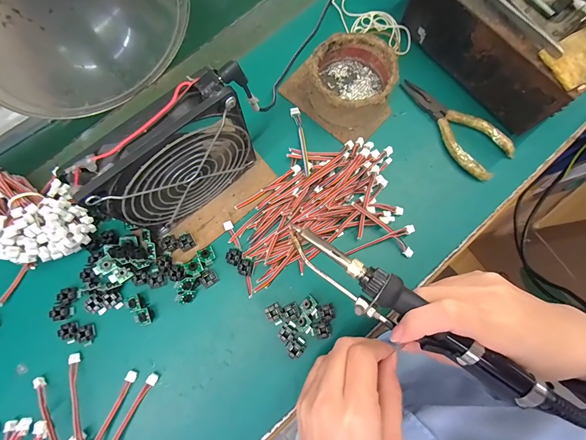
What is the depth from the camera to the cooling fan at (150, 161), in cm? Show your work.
Opposite edges: (74, 200), (247, 81)
True size across the view ≈ 17.0 cm
Apparent size = √((247 − 74)² + (200 − 81)²) = 210 px
Focal length ≈ 300 px
Distance = focal length × true size ÷ apparent size = 300 × 17.0 ÷ 210 = 24.3 cm
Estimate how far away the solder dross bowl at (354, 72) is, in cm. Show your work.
Opposite edges: (310, 58), (397, 58)
True size across the view ≈ 8.9 cm
Apparent size = 397 − 310 = 87 px
Distance = focal length × true size ÷ apparent size = 300 × 8.9 ÷ 87 = 30.7 cm
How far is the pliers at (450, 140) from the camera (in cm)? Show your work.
Opposite edges: (401, 83), (513, 156)
True size across the view ≈ 13.9 cm
Apparent size = √((513 − 401)² + (156 − 83)²) = 134 px
Distance = focal length × true size ÷ apparent size = 300 × 13.9 ÷ 134 = 31.1 cm
